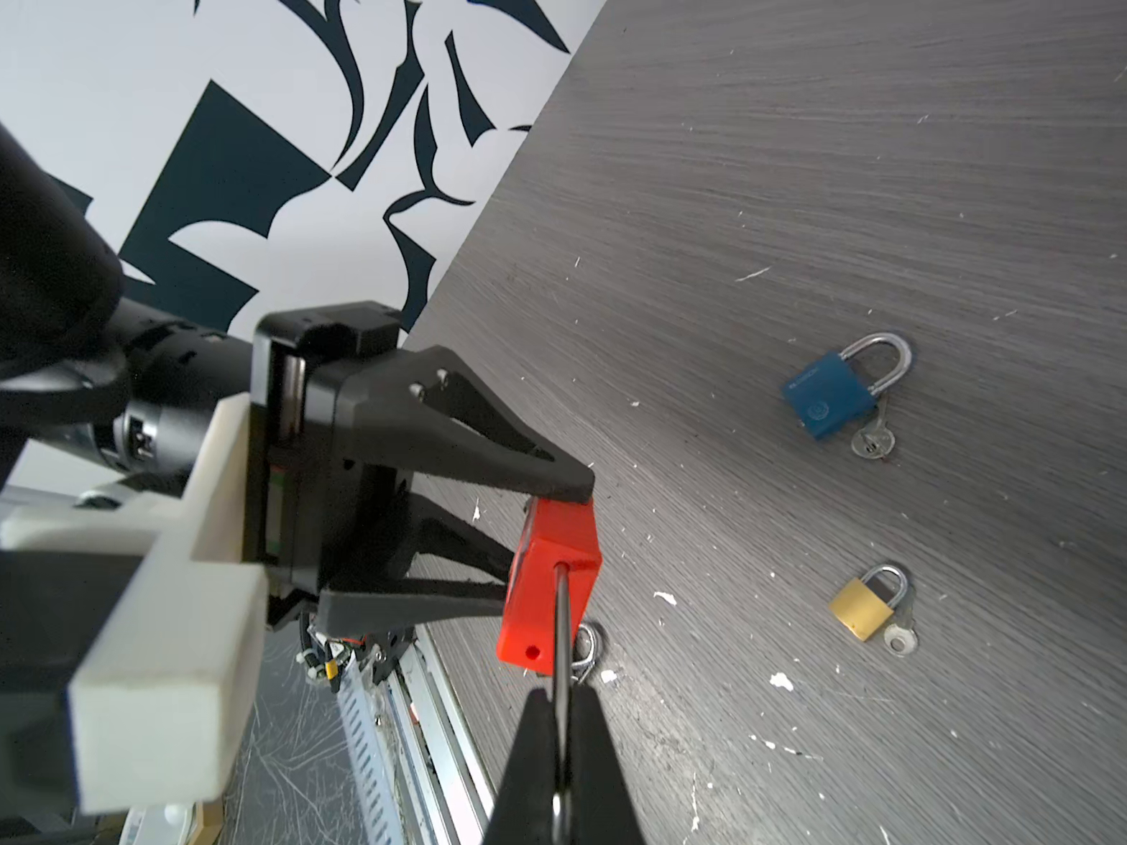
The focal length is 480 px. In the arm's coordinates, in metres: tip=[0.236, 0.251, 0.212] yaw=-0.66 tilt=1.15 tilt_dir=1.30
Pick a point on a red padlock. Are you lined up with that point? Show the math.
Red padlock: at (560, 525)
Going straight down, the gripper lands at: (828, 725)
Offset right in the image: about -0.016 m
Offset up in the image: about 0.046 m
Image right, in the arm's axes = (cos(yaw), sin(yaw)) = (cos(-0.66), sin(-0.66)) = (0.790, -0.613)
Image up, in the arm's axes = (-sin(yaw), cos(yaw)) = (0.613, 0.790)
Move = offset right * image right + offset up * image up = -0.016 * (0.790, -0.613) + 0.046 * (0.613, 0.790) = (0.016, 0.046) m
Target = tip + move = (0.236, 0.251) + (0.016, 0.046) = (0.252, 0.297) m
Length of the move = sqrt(0.016^2 + 0.046^2) = 0.049 m
Lined up (within 0.02 m)? 0.049 >= 0.02, so no
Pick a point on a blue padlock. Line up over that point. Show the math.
Blue padlock: at (829, 396)
Going straight down, the gripper lands at: (828, 725)
Offset right in the image: about 0.045 m
Offset up in the image: about 0.145 m
Image right, in the arm's axes = (cos(yaw), sin(yaw)) = (cos(-0.66), sin(-0.66)) = (0.790, -0.613)
Image up, in the arm's axes = (-sin(yaw), cos(yaw)) = (0.613, 0.790)
Move = offset right * image right + offset up * image up = 0.045 * (0.790, -0.613) + 0.145 * (0.613, 0.790) = (0.124, 0.087) m
Target = tip + move = (0.236, 0.251) + (0.124, 0.087) = (0.360, 0.338) m
Length of the move = sqrt(0.124^2 + 0.087^2) = 0.151 m
Lined up before the move (within 0.02 m)? 0.151 >= 0.02, so no
